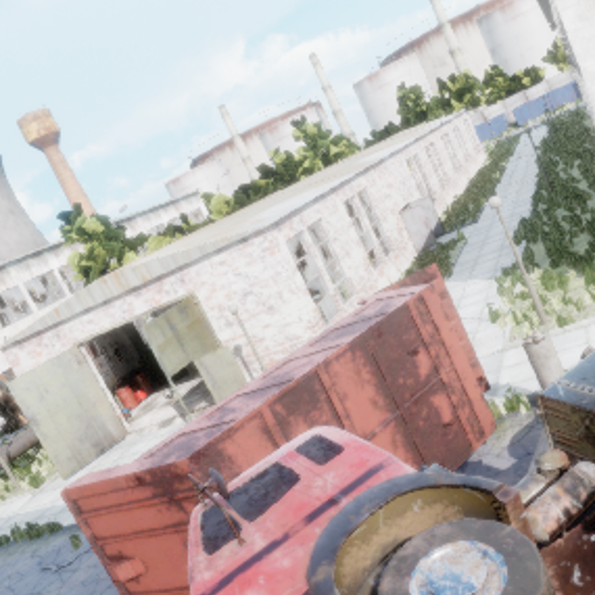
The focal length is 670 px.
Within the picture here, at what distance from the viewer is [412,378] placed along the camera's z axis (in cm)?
1152

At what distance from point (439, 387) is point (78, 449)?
647 inches

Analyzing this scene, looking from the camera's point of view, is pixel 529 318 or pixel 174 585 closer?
pixel 174 585

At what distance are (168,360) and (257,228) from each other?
4.85 meters

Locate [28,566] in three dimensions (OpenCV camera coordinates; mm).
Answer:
(-6862, 6925, 17521)

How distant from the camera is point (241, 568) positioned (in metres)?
5.79

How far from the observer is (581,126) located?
1956 inches

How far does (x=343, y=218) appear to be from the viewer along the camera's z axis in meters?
26.3

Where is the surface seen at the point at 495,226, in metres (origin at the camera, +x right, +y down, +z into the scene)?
(9.33, -3.30, 30.75)

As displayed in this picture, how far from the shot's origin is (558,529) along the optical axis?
18.3 feet

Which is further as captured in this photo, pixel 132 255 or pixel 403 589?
pixel 132 255

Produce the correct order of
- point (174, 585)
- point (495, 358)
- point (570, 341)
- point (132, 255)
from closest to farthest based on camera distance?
point (174, 585)
point (570, 341)
point (495, 358)
point (132, 255)

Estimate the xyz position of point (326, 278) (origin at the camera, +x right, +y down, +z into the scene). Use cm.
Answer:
(107, -64, 2315)

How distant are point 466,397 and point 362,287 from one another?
1360cm

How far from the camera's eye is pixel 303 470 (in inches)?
268

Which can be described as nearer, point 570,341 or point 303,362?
point 303,362

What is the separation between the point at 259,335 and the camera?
21937 millimetres

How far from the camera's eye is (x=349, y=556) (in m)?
5.61

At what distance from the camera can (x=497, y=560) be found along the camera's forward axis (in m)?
4.89

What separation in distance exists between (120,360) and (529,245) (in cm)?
1852

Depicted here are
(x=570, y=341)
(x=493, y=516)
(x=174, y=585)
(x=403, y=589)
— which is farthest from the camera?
(x=570, y=341)

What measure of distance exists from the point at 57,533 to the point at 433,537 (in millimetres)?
16260

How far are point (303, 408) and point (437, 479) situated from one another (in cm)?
461
